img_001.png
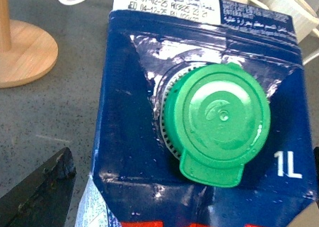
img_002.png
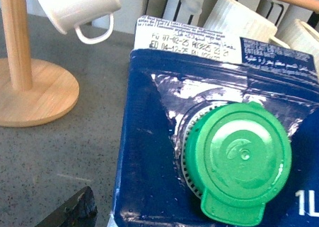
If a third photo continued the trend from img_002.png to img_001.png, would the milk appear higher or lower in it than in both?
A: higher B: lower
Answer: A
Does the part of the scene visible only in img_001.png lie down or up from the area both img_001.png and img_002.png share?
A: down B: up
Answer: A
